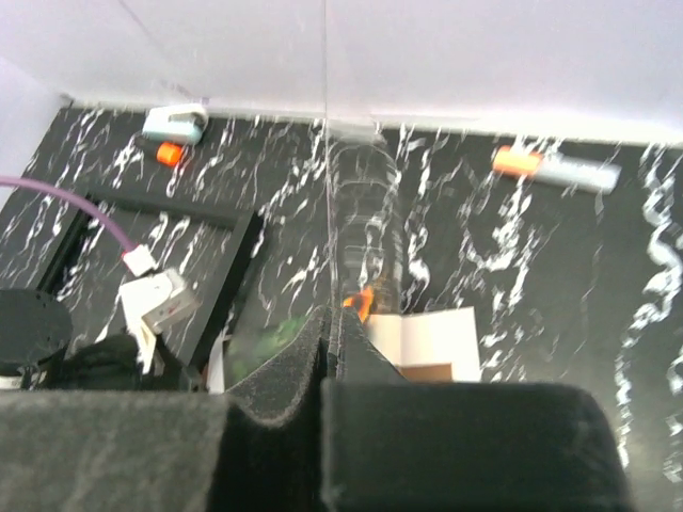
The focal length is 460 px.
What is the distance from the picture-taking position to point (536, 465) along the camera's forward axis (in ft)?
0.097

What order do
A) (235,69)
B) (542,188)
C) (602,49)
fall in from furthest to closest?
(235,69) > (542,188) > (602,49)

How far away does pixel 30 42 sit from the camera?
2.498 ft

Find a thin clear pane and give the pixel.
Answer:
(333, 160)

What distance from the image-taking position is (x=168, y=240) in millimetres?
647

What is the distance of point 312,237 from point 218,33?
276 mm

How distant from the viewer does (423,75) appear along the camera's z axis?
50.3cm

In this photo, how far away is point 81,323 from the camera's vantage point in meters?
0.651

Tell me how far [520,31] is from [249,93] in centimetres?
39.1

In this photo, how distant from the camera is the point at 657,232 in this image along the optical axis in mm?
405

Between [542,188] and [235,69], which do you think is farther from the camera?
[235,69]

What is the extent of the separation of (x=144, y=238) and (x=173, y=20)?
28.9 centimetres

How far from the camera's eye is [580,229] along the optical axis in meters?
0.433

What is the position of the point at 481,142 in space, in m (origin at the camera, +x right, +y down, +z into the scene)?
(0.157, -0.127, 0.513)

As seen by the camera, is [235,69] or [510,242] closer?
[510,242]

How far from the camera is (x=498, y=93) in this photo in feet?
1.592

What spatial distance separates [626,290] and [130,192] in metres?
0.660

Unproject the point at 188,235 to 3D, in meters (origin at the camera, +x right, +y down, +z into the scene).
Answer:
(-0.207, -0.028, 0.635)
